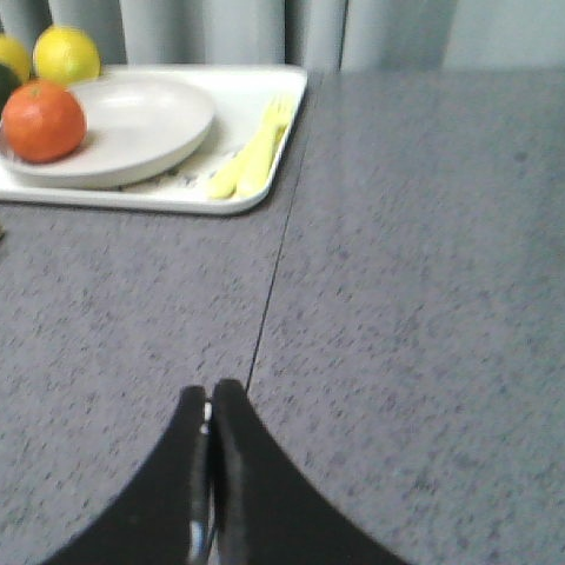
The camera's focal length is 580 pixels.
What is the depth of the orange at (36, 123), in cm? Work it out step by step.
Real size ~ 6.9 cm
Opposite edges: (7, 140), (78, 101)
Size in the image = sqrt((78 - 7)**2 + (140 - 101)**2) = 81 px
Depth = focal length * real size / size in the image = 580 * 6.9 / 81 = 49.4 cm
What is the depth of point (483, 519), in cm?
23.7
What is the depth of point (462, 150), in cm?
48.7
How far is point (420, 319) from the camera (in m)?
0.33
